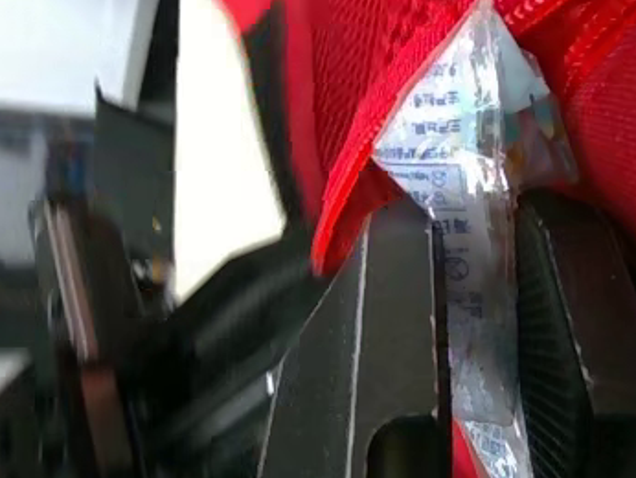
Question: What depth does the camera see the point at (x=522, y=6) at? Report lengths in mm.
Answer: 75 millimetres

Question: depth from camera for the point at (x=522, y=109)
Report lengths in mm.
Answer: 77 millimetres

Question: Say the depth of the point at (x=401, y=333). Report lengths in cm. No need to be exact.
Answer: 6 centimetres

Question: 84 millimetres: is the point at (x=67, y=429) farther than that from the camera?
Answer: Yes

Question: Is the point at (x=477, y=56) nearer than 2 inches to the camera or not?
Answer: No

